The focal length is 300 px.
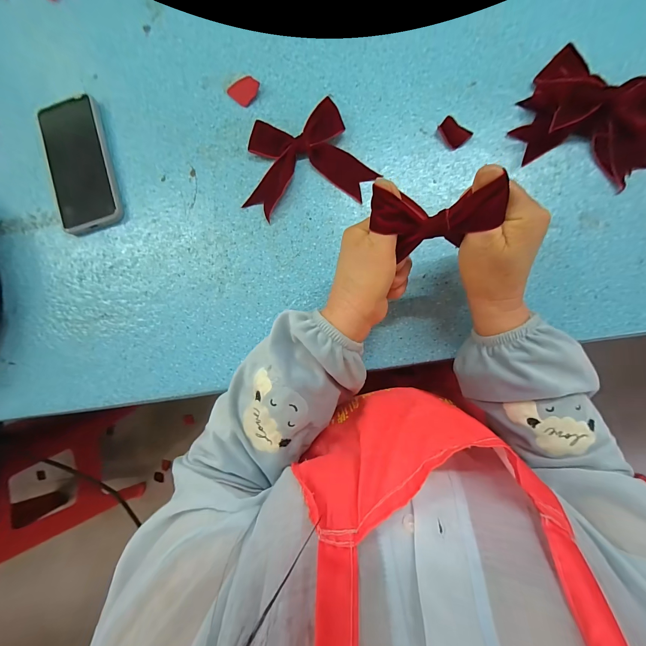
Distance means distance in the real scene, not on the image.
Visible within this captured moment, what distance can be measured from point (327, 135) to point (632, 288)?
0.36 m

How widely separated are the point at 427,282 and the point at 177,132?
35.2cm

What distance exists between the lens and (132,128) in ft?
1.22

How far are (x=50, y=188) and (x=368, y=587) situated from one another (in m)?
0.52

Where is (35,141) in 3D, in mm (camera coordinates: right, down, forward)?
(-358, -226, 372)

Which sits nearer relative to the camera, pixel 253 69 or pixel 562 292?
pixel 562 292

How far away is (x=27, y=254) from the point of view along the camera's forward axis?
382 mm

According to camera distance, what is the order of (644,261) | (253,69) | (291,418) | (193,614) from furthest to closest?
(253,69)
(644,261)
(291,418)
(193,614)

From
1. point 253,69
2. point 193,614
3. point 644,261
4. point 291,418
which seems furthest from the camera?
point 253,69

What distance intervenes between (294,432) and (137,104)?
44.1 cm

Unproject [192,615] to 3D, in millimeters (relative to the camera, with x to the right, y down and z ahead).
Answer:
(-74, 167, 170)

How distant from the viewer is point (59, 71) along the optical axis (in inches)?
15.14

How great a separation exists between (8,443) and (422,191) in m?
0.95

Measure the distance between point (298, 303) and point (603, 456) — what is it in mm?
316

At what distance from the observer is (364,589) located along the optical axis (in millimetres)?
160

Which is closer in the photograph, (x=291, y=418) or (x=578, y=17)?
(x=291, y=418)

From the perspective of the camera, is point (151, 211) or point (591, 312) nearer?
point (591, 312)

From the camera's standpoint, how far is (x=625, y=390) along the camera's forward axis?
1.22 metres

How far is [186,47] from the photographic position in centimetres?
36.9

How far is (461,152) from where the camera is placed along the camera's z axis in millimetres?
334

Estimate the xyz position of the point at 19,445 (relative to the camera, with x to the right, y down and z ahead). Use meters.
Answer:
(-0.691, 0.280, 0.679)

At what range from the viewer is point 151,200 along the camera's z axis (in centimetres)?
36.9

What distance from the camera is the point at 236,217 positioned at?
0.36 m
